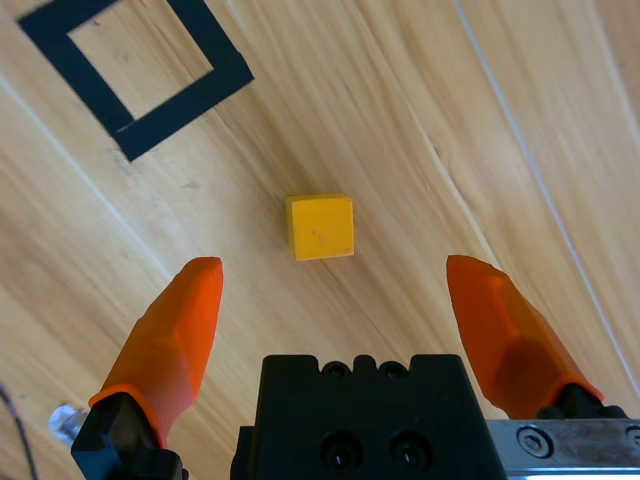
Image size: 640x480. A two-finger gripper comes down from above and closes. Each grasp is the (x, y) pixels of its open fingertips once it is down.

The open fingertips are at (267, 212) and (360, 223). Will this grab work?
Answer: Yes

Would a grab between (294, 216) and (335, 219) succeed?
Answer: No

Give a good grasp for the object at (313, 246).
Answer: [[272, 225], [356, 220]]

